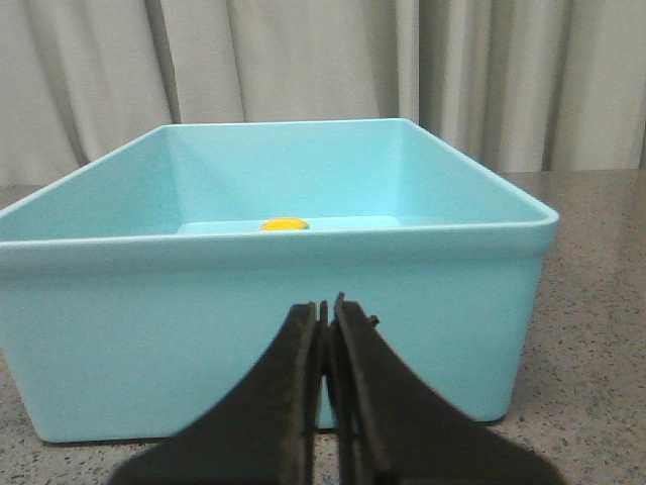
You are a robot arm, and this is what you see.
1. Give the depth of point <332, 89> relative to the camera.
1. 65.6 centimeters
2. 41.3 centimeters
1
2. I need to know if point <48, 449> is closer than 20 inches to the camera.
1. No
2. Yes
2
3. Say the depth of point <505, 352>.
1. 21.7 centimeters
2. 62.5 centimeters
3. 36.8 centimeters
1
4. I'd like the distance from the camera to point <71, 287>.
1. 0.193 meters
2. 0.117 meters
1
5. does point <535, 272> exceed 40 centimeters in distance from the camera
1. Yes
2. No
2
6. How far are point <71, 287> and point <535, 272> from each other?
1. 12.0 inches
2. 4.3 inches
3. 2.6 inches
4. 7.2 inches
4
